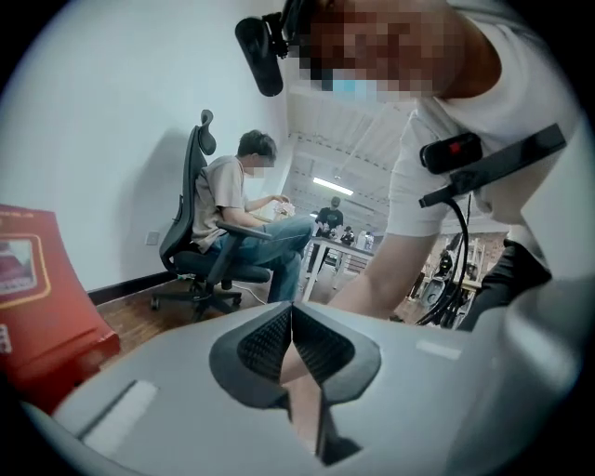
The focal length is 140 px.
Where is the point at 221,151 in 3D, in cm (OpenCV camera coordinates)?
(-63.8, -73.2, 101.1)

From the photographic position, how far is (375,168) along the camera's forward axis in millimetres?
2751

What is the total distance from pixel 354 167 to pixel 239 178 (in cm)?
292.5

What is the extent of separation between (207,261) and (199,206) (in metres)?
0.257

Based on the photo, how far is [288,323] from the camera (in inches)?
3.83

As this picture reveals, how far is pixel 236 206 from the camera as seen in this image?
603mm

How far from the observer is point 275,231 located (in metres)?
0.632

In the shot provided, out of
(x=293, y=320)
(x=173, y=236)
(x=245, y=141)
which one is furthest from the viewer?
(x=245, y=141)

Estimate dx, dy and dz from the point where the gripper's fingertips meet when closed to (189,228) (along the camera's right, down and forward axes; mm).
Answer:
(-479, -89, 421)

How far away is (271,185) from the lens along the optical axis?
7.893ft

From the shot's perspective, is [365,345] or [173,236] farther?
[173,236]

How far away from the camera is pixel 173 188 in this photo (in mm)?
690

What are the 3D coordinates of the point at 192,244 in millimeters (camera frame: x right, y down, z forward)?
(-489, 41, 576)

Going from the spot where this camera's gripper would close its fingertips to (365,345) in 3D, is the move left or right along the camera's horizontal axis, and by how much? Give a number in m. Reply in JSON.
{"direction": "right", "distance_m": 0.024}

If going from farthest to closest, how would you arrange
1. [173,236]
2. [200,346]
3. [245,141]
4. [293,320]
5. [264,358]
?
[245,141] > [173,236] > [293,320] > [264,358] > [200,346]

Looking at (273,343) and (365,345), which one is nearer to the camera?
(365,345)

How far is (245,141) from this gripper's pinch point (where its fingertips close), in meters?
0.869

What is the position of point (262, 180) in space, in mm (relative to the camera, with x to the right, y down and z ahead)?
(-579, -959, 2288)

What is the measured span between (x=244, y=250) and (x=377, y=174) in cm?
333.9

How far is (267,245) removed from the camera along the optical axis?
0.622m

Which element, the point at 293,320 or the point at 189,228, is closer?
the point at 293,320

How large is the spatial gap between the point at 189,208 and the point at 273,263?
19.38 inches

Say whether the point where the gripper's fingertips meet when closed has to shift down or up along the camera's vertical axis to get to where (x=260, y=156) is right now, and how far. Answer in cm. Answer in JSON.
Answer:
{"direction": "up", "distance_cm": 50.1}

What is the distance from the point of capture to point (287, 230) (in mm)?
651

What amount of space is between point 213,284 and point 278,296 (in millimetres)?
426

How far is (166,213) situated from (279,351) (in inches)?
40.72

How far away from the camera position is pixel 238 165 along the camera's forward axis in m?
0.630
